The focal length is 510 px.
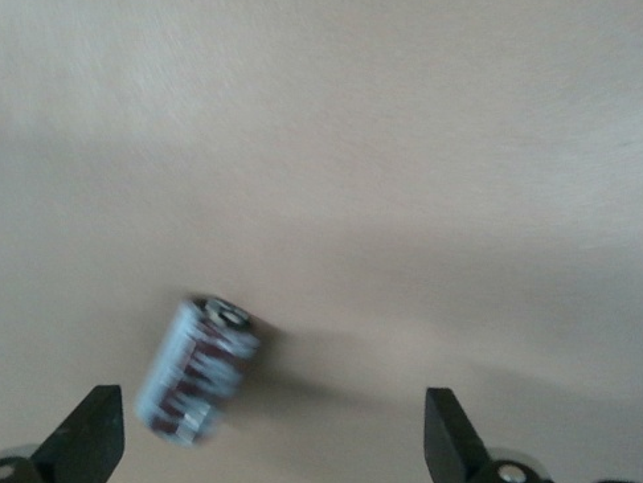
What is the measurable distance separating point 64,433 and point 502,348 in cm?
15.2

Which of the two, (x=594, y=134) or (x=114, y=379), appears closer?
(x=594, y=134)

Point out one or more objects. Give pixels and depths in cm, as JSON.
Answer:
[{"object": "silver-and-maroon capacitor", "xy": [199, 371], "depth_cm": 17.8}]

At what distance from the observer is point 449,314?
7.82 inches

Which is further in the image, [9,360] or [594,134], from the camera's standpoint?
[9,360]

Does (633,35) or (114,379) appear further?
(114,379)

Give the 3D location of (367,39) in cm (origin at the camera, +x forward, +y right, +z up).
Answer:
(18.6, 1.7, 7.4)

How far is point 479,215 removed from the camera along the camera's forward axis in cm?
19.3

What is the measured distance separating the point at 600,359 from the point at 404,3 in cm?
15.2

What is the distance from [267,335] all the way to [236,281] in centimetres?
2.5

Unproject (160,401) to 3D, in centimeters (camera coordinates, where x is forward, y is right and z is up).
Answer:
(18.0, -5.7, -5.6)

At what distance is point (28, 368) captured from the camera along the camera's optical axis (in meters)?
0.213

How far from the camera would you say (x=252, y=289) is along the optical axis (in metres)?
0.202

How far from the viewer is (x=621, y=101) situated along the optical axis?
0.604 ft

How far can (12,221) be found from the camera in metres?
0.204

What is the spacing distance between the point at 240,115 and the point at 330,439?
0.133 meters

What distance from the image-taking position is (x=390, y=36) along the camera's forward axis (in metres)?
0.185

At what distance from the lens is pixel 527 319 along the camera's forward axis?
0.197 meters
